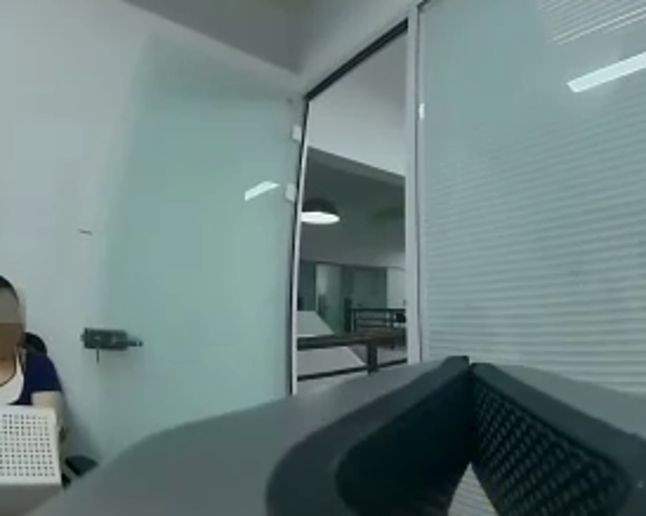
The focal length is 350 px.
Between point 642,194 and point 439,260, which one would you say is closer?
point 642,194

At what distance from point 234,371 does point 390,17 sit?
1.85 metres

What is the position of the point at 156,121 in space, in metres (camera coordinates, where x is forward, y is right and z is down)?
(1.722, -0.841, -0.618)

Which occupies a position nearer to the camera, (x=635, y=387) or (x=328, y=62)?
(x=635, y=387)

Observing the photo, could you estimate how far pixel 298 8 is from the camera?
2.25 m

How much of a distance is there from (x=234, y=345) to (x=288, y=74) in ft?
5.08

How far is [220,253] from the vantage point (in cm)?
185.2

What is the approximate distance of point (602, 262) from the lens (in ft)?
2.08

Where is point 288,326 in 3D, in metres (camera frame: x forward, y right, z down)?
(1.991, -0.184, 0.359)

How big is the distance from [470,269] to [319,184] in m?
1.78

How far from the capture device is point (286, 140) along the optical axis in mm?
2058

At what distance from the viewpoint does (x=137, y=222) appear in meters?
1.68

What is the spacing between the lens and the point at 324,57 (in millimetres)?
1955

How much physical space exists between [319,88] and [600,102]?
168.5 centimetres

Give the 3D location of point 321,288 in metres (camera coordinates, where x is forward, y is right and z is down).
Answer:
(2.412, -0.010, 0.198)

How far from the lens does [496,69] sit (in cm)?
90.5

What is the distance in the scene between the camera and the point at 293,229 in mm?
2045

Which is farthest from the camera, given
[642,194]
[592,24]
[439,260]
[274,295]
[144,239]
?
[274,295]

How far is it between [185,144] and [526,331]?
1.71 meters

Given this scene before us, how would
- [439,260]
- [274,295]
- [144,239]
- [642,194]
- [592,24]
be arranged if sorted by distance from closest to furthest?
[642,194] → [592,24] → [439,260] → [144,239] → [274,295]

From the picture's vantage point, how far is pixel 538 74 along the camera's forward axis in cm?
77.7

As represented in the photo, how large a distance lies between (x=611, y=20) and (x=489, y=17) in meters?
0.46

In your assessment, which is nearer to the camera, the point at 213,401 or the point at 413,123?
the point at 413,123
